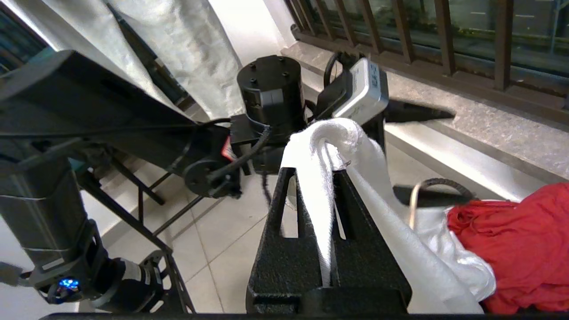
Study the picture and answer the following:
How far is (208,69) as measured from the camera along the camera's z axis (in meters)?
0.875

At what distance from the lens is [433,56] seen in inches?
29.82

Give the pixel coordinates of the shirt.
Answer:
(338, 133)

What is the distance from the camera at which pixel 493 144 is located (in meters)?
0.604

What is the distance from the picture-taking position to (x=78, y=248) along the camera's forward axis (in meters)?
0.421

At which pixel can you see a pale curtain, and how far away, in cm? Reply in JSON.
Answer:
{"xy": [178, 49], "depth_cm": 80.0}

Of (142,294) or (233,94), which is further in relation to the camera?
(233,94)

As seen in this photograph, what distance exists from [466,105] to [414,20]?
0.838ft

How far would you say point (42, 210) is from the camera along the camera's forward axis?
343mm

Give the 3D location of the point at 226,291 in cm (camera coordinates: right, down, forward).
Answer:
(-22.0, 48.3, 106.4)

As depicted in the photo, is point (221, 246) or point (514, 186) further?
point (221, 246)

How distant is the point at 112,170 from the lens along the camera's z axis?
1.473 m

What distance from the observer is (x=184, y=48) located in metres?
0.805

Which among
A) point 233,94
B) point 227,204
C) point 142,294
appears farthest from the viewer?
point 227,204

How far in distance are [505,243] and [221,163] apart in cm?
41.2

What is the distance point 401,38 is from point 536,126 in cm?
37.8

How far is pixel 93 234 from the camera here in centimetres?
45.1

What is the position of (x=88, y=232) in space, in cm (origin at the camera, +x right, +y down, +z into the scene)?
(-30.2, 10.9, 43.9)

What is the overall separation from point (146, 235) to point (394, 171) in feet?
3.415
